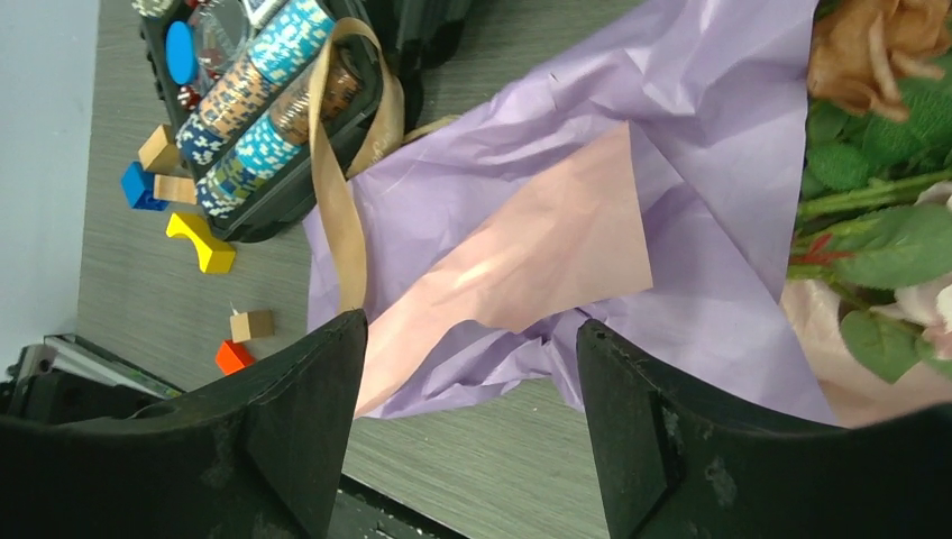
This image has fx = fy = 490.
Query: Counting pixel columns from the left edge, does the bouquet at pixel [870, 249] come after the middle column?
Result: yes
Query: Which of the gripper's sides, left or right, faces the bouquet from the wrist camera's view?
Result: right
